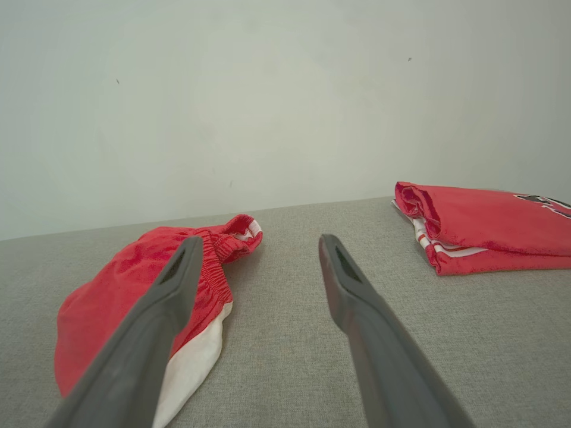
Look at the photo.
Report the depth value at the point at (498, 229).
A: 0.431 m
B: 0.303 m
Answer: B
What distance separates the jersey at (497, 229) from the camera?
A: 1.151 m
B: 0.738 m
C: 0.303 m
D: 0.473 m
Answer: C
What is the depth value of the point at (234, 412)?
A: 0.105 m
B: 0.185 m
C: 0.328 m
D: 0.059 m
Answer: B
